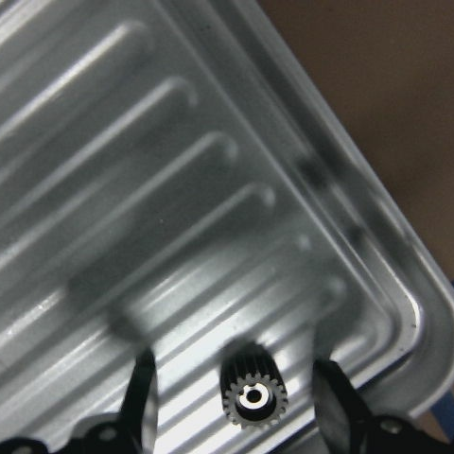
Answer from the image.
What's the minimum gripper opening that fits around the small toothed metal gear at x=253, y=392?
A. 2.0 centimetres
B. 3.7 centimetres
A
